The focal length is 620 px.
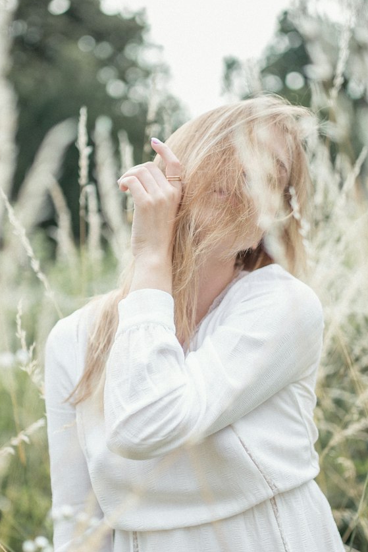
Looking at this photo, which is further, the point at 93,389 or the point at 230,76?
the point at 230,76

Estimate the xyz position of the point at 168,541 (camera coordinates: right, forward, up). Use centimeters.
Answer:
(-2, 97, -43)

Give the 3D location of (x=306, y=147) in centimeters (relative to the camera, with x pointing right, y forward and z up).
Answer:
(37, 192, 39)

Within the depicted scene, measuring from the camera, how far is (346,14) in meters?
1.54

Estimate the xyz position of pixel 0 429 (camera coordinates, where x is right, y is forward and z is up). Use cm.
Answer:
(-67, 222, -56)

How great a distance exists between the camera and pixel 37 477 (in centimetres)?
204

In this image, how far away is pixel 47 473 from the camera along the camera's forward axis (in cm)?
199

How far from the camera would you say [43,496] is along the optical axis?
1.88 meters

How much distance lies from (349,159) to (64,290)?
2.08 metres

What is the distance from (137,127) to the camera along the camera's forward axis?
1939 cm

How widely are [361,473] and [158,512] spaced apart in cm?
114

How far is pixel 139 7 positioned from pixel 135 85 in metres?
18.9

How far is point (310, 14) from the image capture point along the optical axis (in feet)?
4.76

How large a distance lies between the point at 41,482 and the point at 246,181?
138 centimetres

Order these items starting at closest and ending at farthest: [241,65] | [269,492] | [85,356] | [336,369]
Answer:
[269,492] < [85,356] < [241,65] < [336,369]

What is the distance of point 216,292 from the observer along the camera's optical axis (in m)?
1.20

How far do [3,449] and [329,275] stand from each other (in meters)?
0.92

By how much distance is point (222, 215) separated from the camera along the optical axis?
3.63 ft

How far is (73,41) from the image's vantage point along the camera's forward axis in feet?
59.6

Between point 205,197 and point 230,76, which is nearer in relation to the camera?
point 205,197

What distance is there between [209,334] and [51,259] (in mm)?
6735

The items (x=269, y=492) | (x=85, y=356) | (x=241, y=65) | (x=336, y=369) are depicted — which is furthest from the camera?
(x=336, y=369)

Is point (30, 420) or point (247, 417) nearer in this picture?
point (247, 417)
